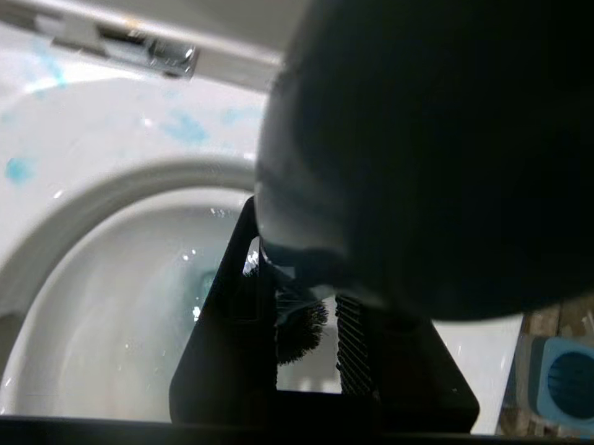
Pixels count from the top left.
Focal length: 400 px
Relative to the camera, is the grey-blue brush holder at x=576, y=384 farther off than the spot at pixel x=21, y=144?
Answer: Yes
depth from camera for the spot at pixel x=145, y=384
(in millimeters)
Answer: 384 mm
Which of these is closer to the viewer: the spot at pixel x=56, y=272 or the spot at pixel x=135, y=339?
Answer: The spot at pixel x=56, y=272
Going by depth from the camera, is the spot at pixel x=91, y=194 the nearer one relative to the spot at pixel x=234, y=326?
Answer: No
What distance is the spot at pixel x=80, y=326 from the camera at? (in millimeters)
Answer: 332 mm
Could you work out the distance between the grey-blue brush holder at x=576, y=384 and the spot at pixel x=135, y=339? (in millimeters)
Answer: 537 mm
